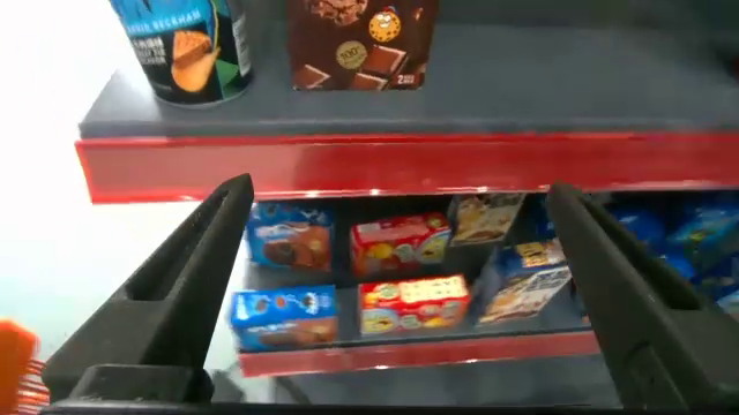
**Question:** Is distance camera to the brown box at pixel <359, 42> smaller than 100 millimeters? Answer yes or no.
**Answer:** no

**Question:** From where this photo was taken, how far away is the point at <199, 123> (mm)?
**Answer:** 223

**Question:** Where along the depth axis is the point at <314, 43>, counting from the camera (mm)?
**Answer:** 226

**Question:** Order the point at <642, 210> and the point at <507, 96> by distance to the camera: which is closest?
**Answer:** point at <507, 96>

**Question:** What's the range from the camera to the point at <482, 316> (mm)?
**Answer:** 552

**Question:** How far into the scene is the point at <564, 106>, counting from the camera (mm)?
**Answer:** 254

